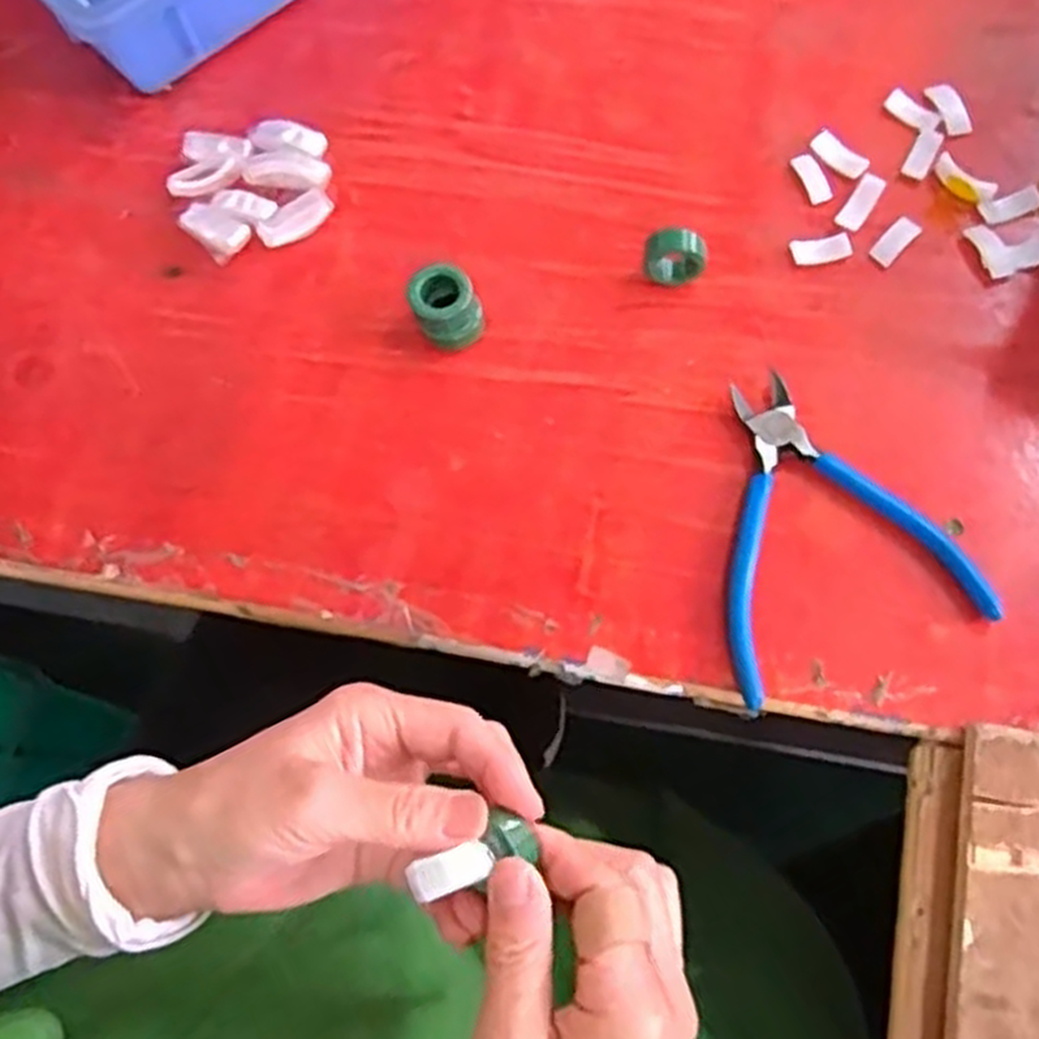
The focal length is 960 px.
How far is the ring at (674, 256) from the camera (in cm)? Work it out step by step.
Edge pixels: (643, 256), (707, 256)
True size ≈ 3.1 cm
Apparent size = 707 - 643 = 64 px
Distance = focal length × true size / apparent size = 960 × 3.1 / 64 = 46.5 cm
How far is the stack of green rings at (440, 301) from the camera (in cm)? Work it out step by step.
Edge pixels: (425, 265), (466, 347)
True size ≈ 4.4 cm
Apparent size = √((466 - 425)² + (347 - 265)²) = 92 px
Distance = focal length × true size / apparent size = 960 × 4.4 / 92 = 45.9 cm
